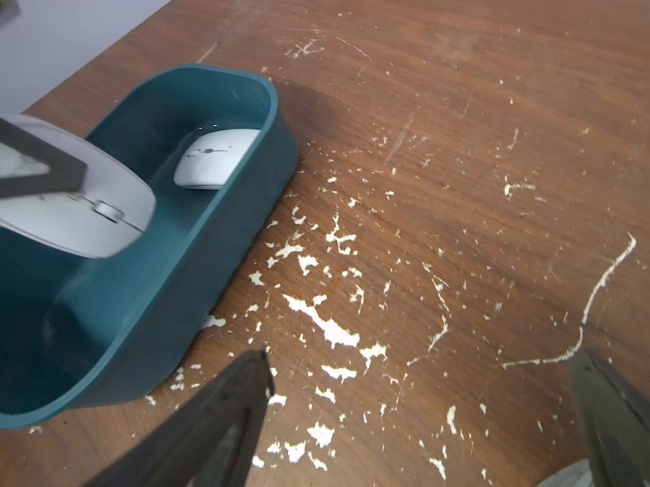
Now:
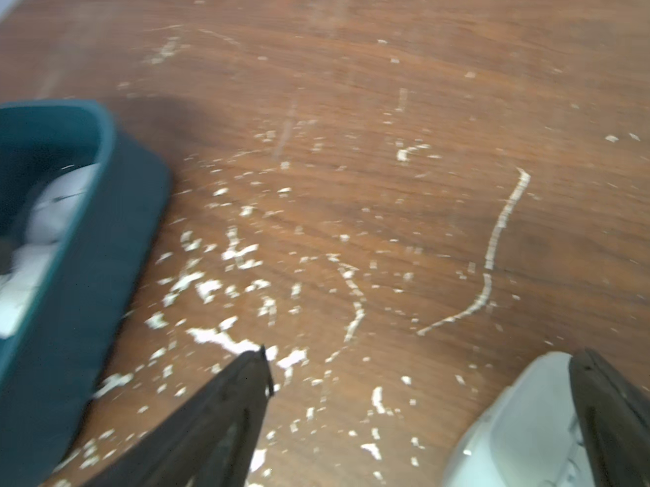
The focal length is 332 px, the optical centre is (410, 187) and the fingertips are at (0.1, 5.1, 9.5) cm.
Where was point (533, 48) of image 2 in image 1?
out of view
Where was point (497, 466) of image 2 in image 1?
out of view
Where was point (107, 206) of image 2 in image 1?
[254, 167]
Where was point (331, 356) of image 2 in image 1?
[411, 361]
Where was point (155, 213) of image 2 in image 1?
[283, 184]
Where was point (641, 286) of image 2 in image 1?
out of view
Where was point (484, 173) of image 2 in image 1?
[590, 228]
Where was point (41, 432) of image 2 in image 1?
[160, 345]
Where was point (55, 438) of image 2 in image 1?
[172, 355]
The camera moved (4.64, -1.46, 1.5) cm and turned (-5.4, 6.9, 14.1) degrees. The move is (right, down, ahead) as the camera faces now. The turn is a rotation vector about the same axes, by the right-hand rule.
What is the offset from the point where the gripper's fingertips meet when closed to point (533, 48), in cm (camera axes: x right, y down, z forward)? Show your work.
In image 1: out of view, so can't triangulate
Depth: about 26.9 cm
Right of the camera: about 10.0 cm
Down from the camera: about -10.5 cm
Offset = (right, down, depth) - fingertips = (10.0, -10.5, 26.9) - (0.1, 5.1, 9.5) = (9.9, -15.6, 17.4) cm
Between the fingers? no
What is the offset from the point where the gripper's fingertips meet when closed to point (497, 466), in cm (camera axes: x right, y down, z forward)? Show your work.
In image 1: out of view, so can't triangulate
Depth: about 14.7 cm
Right of the camera: about 3.9 cm
Down from the camera: about 11.6 cm
Offset = (right, down, depth) - fingertips = (3.9, 11.6, 14.7) - (0.1, 5.1, 9.5) = (3.8, 6.5, 5.2) cm
Between the fingers? no
